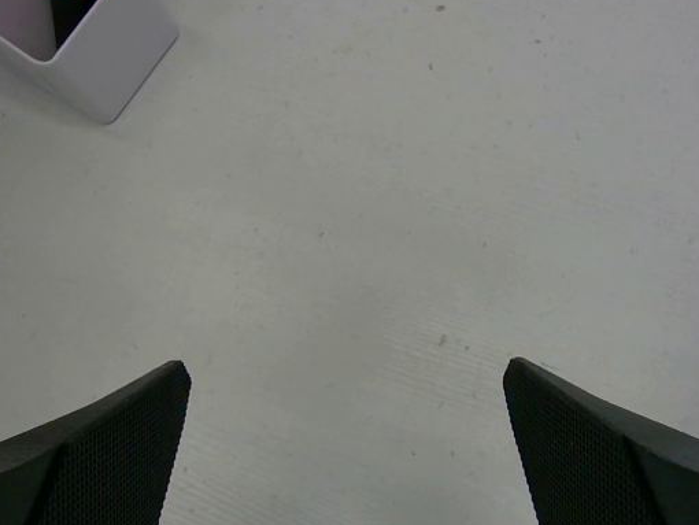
Where along the depth axis is the counter seen at (448, 166), counting from the camera in metres? It's roughly 0.351 m from the lens.
pixel (350, 480) or the organiser seen at (107, 56) nearer to camera Going with pixel (350, 480).
From this vantage point, how far off is pixel (58, 114) in metres? It's about 0.395 m away.
Please compute the straight-line distance between the counter seen at (448, 166) and the organiser seen at (107, 56). (Unit: metres) I get 0.230 m.
